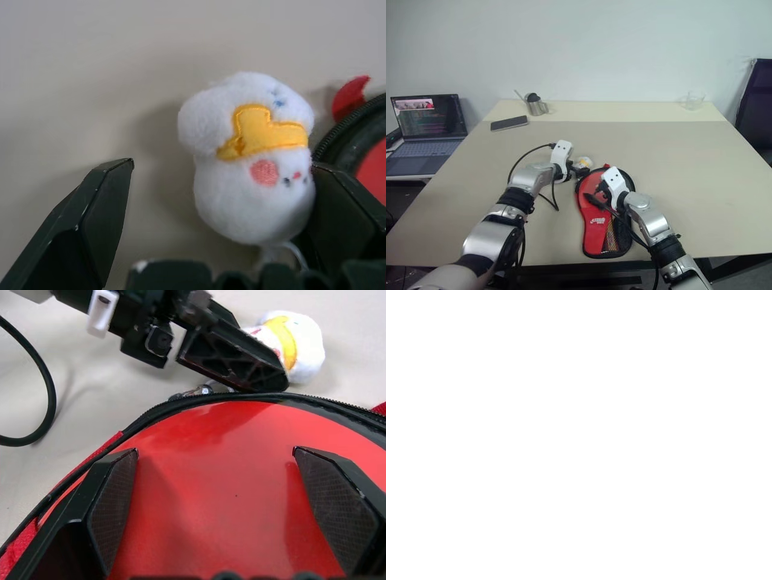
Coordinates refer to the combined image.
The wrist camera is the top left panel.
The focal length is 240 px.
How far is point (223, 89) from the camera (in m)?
0.088
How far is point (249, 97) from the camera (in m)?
0.084
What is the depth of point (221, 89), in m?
0.088
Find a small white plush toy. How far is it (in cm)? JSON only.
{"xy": [253, 159], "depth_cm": 7.9}
